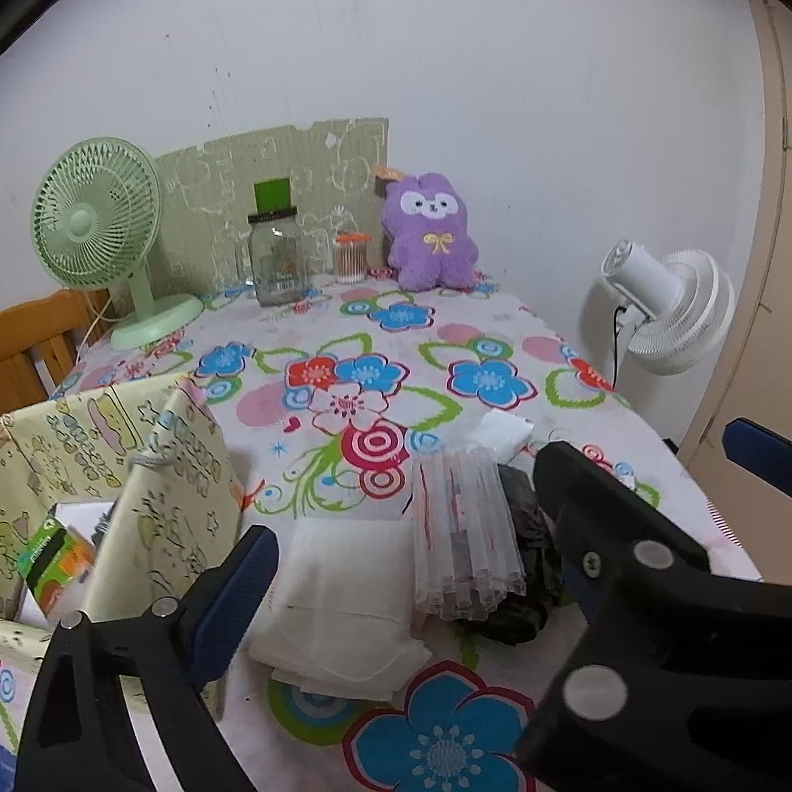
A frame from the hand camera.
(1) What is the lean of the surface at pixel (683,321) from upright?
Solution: approximately 26°
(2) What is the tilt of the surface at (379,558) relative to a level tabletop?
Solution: approximately 10°
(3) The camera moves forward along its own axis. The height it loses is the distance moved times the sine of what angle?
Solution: approximately 35°
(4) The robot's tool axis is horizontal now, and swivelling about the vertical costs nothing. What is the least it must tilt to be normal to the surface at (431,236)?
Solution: approximately 36°
